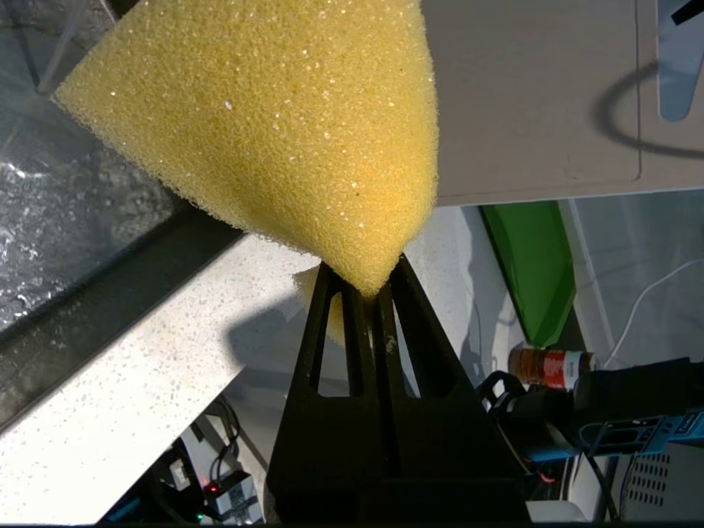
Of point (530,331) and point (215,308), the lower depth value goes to point (215,308).
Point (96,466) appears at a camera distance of 0.34m.
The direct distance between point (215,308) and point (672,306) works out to 1.02m.
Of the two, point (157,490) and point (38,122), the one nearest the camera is point (38,122).
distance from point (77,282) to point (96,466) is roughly 0.26m
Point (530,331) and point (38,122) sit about 0.85m from each other.
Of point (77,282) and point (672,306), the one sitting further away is point (672,306).
